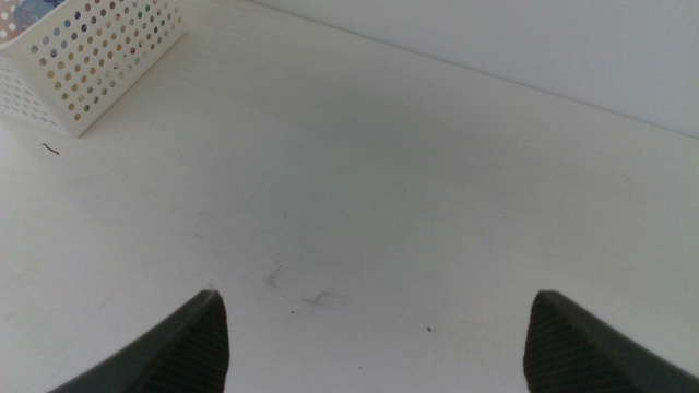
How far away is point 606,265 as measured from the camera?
46.4 cm

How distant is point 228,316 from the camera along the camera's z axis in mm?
450

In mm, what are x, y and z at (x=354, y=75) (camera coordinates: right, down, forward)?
(6, -154, 638)

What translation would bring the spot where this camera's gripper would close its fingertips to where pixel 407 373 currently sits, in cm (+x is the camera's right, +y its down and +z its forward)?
(4.2, 11.7, 29.4)

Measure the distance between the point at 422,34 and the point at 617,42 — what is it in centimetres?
23.1

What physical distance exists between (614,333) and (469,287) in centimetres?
37.3

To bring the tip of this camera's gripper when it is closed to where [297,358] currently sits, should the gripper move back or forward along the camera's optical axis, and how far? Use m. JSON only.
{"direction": "forward", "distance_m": 0.306}

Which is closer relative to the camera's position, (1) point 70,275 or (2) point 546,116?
(1) point 70,275

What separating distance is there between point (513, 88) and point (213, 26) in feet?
1.36

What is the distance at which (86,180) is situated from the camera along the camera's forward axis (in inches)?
21.47

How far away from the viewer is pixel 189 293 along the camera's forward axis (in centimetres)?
46.4

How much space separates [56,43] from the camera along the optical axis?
510mm

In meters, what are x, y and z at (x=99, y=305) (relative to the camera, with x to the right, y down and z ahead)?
(-0.232, 0.102, 0.461)

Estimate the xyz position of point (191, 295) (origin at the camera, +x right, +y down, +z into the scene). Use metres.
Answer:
(-0.147, 0.093, 0.462)

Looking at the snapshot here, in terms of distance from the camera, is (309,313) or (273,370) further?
(309,313)

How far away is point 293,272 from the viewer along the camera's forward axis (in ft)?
1.55

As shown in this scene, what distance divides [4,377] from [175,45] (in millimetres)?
443

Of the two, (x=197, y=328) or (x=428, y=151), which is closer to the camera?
(x=197, y=328)

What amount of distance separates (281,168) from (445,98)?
8.74 inches

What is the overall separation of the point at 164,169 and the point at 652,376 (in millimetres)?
540

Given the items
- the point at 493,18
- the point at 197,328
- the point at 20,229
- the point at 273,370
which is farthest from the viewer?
the point at 493,18

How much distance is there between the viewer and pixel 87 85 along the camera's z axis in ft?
1.86

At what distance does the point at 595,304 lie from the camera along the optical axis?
44.3 cm

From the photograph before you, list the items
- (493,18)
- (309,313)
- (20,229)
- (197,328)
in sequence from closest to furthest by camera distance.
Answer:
(197,328)
(309,313)
(20,229)
(493,18)

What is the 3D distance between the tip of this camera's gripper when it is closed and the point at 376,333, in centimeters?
32.9

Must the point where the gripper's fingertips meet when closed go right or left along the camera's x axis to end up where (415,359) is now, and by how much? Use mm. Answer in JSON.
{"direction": "right", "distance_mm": 49}

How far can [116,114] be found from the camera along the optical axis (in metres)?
0.60
